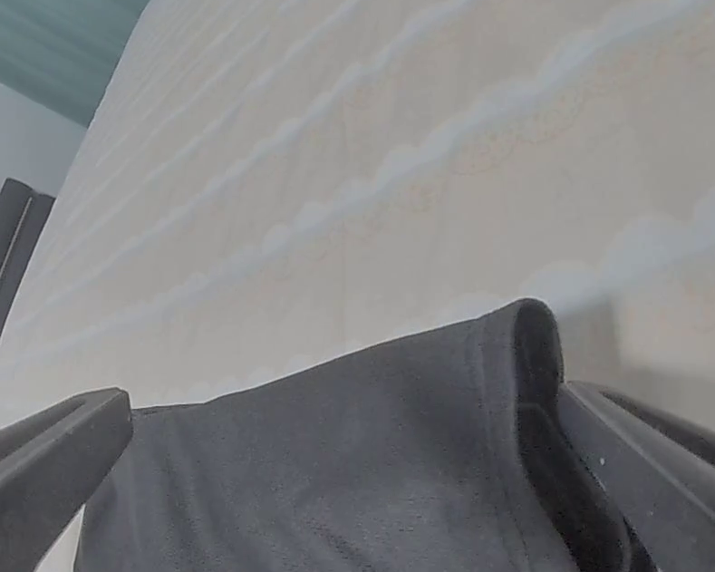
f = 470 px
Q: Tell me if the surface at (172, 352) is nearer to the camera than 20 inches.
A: yes
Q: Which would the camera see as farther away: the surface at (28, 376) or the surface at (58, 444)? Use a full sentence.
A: Given the surface at (28, 376) and the surface at (58, 444), the farther one from the lens is the surface at (28, 376).
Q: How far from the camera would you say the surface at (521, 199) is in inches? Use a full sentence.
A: The estimated depth of the surface at (521, 199) from the camera is 5.9 inches.
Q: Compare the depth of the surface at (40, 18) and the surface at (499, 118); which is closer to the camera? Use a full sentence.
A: Checking the surface at (40, 18) against the surface at (499, 118), the one with less depth is the surface at (499, 118).
